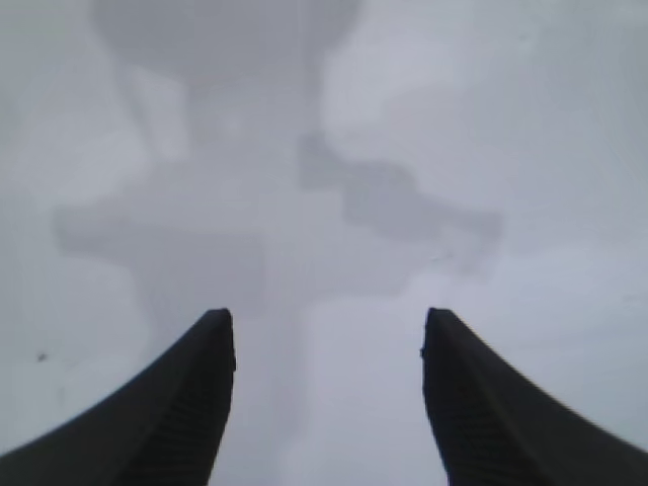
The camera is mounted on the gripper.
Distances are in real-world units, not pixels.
From the point at (16, 425) to the point at (337, 41) it is 21.5 cm.
Between the point at (372, 291) and the point at (49, 286), the distance is 13.0 cm.
Between the point at (67, 61) and the point at (372, 291), the one that lies farther from the camera is the point at (372, 291).
Comparing how far the point at (21, 35) and the point at (16, 425) are from the camera, the farther is the point at (16, 425).
